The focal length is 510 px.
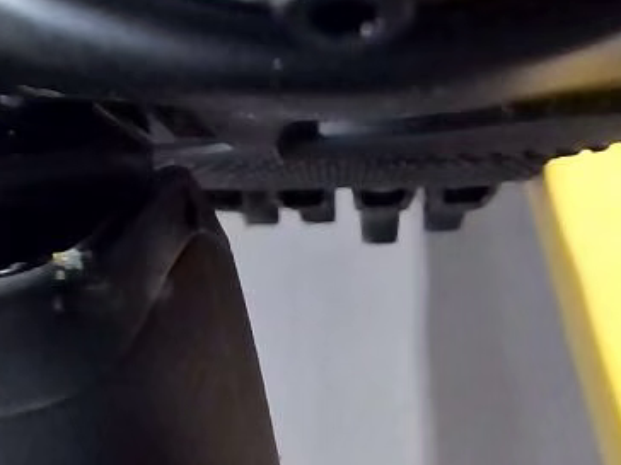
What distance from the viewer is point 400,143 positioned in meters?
0.071

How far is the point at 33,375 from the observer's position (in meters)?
0.047

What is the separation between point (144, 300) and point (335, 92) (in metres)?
0.031

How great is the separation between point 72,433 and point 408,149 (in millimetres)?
54

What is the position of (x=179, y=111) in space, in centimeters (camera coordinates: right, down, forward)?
(-1.6, -1.5, 6.4)

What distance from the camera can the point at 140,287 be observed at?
54 mm

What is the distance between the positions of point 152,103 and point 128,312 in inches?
0.98

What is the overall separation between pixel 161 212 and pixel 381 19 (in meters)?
0.032

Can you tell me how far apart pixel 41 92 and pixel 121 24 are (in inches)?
0.62

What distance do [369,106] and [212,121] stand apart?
19mm

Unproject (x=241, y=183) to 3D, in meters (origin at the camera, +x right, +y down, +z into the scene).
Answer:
(-0.011, -0.007, 0.078)

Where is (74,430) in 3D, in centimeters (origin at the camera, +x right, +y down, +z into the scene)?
(-2.3, 1.9, 4.9)

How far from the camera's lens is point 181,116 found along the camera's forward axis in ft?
0.214

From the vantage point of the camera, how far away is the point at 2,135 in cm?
6.5

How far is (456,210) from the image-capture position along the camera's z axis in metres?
0.094

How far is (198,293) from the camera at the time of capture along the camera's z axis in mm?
64

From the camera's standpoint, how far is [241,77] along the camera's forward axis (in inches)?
2.22

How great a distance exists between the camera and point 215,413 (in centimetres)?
6.5
